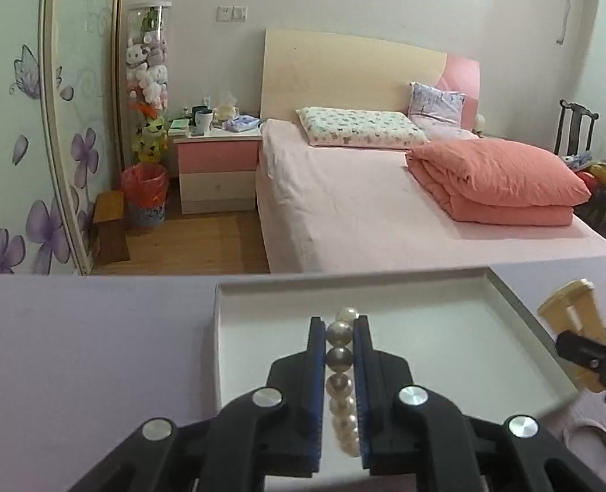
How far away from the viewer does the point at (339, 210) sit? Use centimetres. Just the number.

123.5

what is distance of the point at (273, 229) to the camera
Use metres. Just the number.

1.443

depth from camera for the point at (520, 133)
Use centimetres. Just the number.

249.0

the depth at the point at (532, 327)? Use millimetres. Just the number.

329

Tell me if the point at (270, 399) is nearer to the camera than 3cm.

no

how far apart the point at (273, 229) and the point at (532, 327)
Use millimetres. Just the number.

1184

